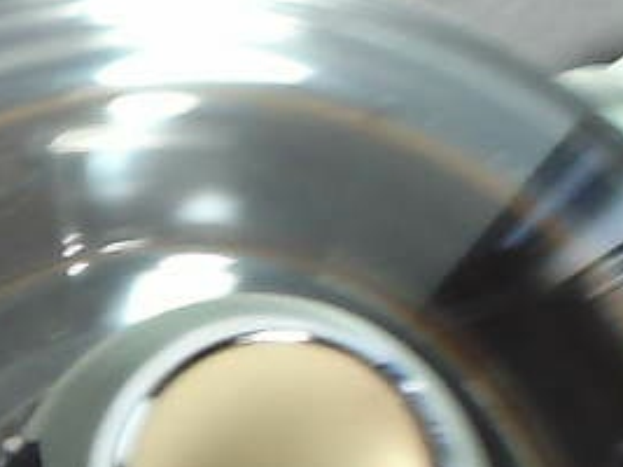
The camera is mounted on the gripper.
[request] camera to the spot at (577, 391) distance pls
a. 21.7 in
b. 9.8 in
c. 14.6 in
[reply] b
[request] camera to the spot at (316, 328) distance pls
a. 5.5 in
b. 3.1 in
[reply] a
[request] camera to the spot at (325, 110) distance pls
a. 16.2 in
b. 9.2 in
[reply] b
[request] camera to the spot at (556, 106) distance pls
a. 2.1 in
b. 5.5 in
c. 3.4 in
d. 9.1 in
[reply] d
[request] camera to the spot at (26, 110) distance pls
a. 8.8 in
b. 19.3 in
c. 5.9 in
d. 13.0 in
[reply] a
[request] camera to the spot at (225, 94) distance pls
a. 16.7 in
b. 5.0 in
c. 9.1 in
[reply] c
